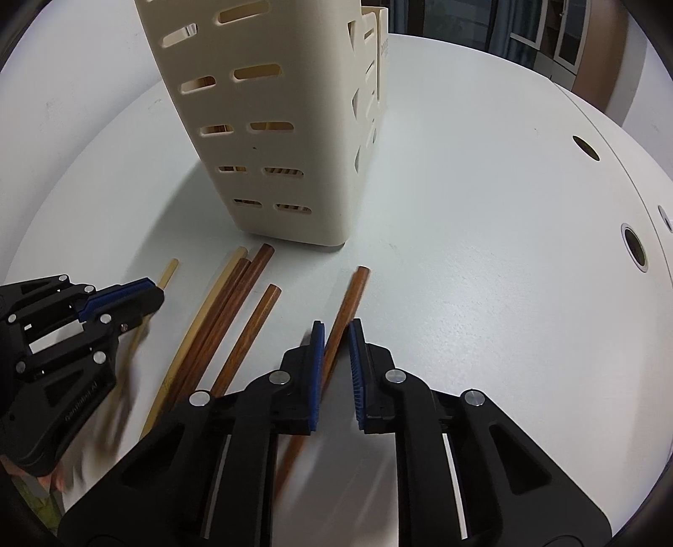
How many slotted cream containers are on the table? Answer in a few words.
One container
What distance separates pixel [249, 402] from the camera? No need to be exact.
Around 0.07 m.
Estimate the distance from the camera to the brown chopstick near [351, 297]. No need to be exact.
The brown chopstick near [351, 297] sits about 0.14 m away.
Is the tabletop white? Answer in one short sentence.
Yes, the tabletop is white.
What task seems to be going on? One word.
Grasping
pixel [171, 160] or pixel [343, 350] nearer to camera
I'd say pixel [343, 350].
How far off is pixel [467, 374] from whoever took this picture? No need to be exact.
0.12 m or so.
